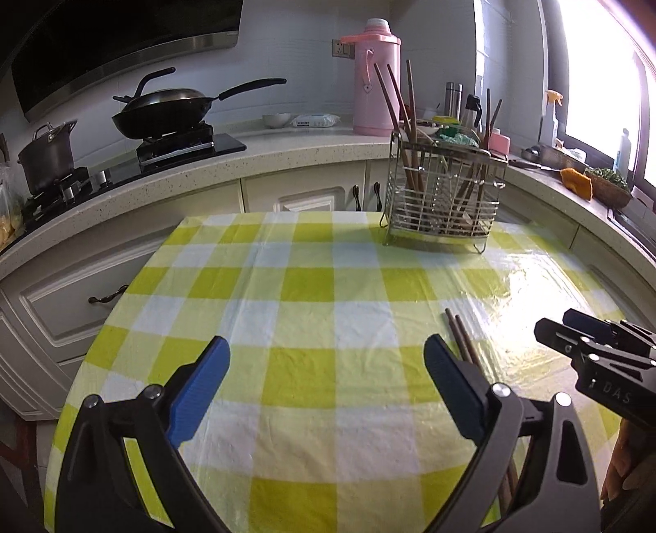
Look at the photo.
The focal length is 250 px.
From where this photo was taken, how far away is pixel (158,390)?
=> 0.067 metres.
From where this photo was taken, how far away is pixel (373,159)?
=> 0.561 metres.
From where this photo was taken, how far away is pixel (445,139)?
=> 0.660 metres.
From where this photo was taken, how far away is pixel (438,265)?
=> 0.309 metres.
From where this photo was taken, how far away is pixel (286,414)?
=> 0.163 metres.
From where this photo was taken, how far away is pixel (480,133)?
=> 0.656 metres.
Less than 0.24 metres from the camera: is that where pixel (245,178) is? True or false?
=> False.
